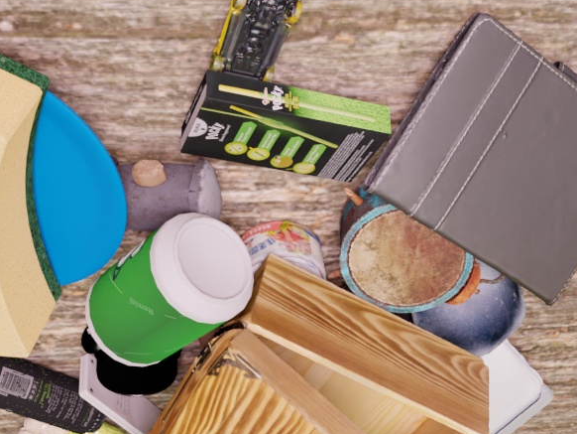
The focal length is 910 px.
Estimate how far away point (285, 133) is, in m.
0.706
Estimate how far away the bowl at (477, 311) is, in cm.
87.1
